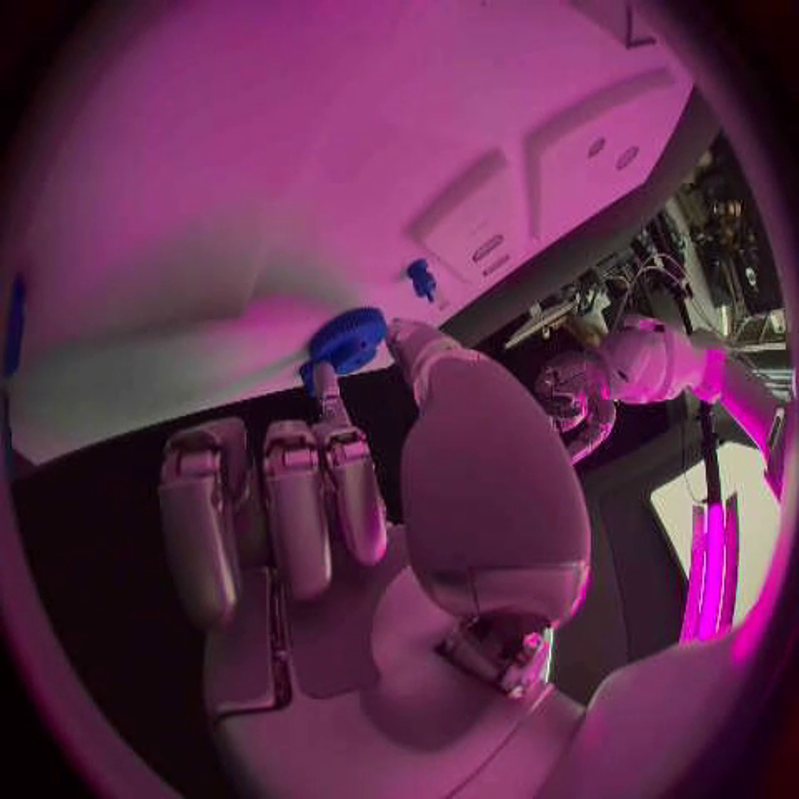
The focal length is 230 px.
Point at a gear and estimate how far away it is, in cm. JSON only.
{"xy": [347, 342], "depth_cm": 15.1}
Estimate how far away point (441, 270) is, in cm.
14.8
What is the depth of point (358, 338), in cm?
15.2
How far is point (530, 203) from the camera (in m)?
0.102
